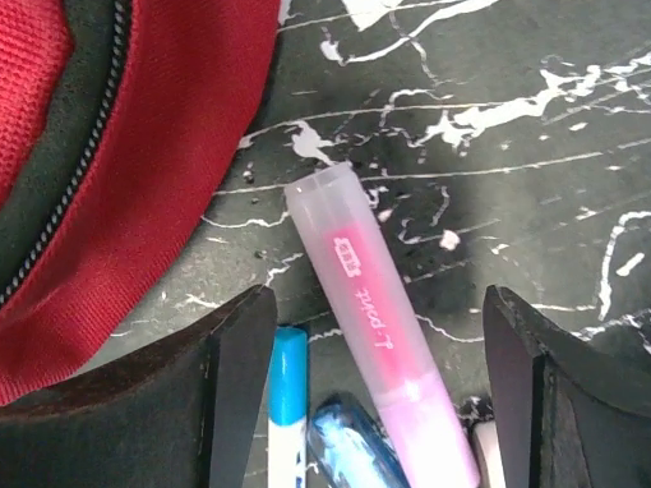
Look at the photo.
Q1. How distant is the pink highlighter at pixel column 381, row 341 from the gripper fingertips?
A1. 3.0cm

